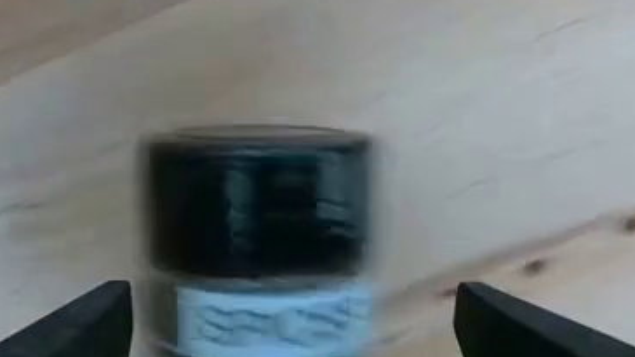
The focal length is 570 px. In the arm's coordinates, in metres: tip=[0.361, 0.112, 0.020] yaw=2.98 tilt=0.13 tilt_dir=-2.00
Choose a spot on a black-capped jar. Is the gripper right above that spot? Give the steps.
Black-capped jar: at (258, 328)
Going straight down, the gripper lands at: (299, 304)
Gap right in the image ≈ -0.010 m
Gap up in the image ≈ 0.003 m
Image right, in the arm's axes = (cos(yaw), sin(yaw)) = (cos(2.98), sin(2.98)) = (-0.987, 0.161)
Image up, in the arm's axes = (-sin(yaw), cos(yaw)) = (-0.161, -0.987)
Move = gap right × image right + gap up × image up = -0.010 × (-0.987, 0.161) + 0.003 × (-0.161, -0.987) = (0.009, -0.005) m
Target = tip + move = (0.361, 0.112) + (0.009, -0.005) = (0.370, 0.107) m
Length of the move = √(0.009² + (-0.005)²) = 0.010 m
Lined up (within 0.02 m)? 0.010 < 0.02, so yes
